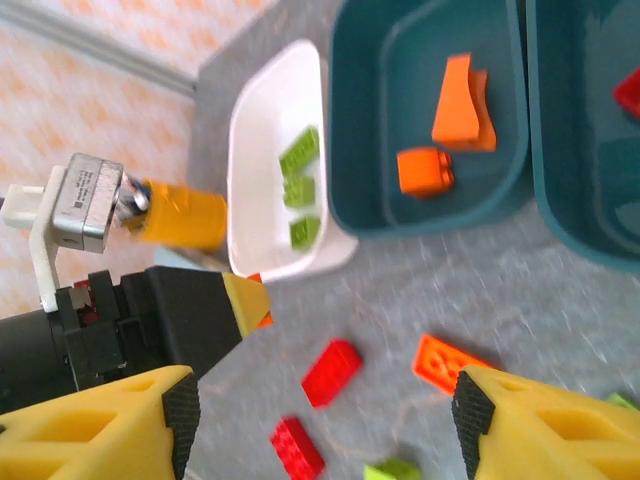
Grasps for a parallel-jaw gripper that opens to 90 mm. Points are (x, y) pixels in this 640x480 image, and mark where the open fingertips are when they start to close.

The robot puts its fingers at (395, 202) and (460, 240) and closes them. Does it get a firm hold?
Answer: No

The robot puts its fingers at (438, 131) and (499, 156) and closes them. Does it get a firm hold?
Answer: Yes

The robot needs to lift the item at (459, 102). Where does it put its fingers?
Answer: [[433, 119], [504, 163]]

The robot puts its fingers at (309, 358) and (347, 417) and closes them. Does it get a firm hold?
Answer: Yes

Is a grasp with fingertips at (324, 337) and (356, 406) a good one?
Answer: Yes

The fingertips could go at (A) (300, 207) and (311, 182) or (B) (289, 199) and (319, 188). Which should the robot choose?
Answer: B

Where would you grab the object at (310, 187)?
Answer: [[302, 165], [303, 228]]

